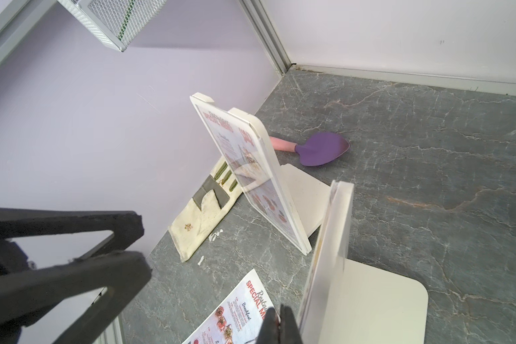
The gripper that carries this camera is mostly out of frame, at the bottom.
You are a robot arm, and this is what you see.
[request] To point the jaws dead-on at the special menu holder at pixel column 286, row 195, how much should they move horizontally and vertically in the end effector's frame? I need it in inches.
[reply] right 0.4 in, then down 1.0 in
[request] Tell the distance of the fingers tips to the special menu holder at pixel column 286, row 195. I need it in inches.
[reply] about 6.5 in
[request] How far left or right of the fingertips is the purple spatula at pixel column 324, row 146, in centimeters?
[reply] right 8.5 cm
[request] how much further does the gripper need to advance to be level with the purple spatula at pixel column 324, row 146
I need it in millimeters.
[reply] about 342 mm
